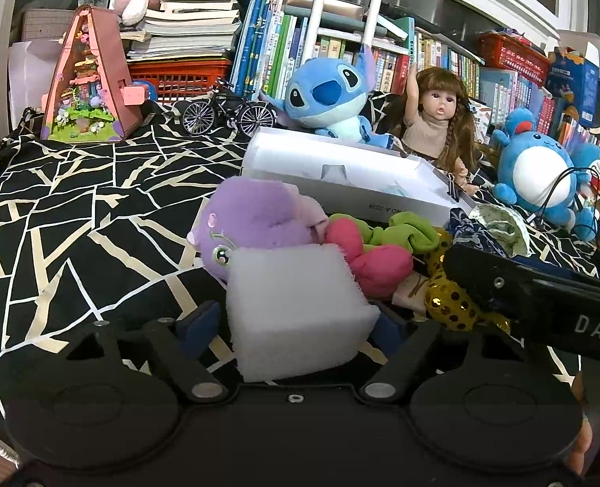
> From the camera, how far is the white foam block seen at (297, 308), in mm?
It's about 119 mm away.
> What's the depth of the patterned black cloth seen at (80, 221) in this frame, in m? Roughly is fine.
I'd estimate 0.21 m.
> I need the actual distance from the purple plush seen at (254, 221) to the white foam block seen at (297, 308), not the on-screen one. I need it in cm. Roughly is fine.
Just about 8 cm.
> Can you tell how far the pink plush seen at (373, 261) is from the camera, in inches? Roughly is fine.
It's about 8 in away.
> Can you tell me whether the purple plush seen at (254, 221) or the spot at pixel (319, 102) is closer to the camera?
The purple plush seen at (254, 221) is in front.
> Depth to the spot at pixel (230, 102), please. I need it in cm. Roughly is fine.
I'd estimate 50 cm.
